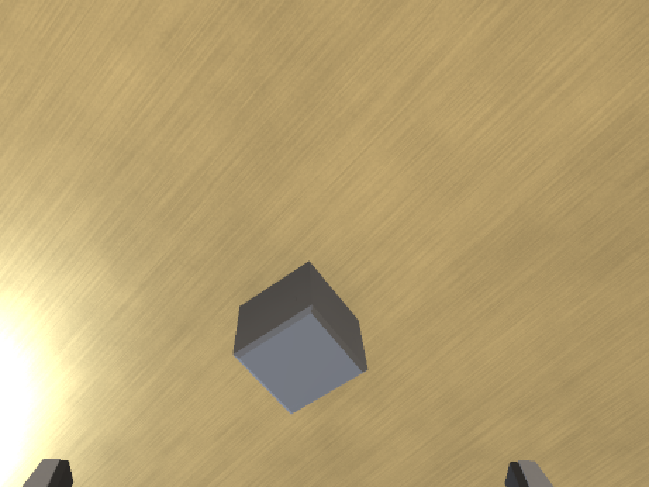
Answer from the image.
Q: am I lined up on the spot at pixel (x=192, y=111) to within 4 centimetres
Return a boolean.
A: False
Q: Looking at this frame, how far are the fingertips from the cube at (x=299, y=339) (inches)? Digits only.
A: 1.8
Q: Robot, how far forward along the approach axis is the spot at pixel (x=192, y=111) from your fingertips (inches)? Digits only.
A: 3.0
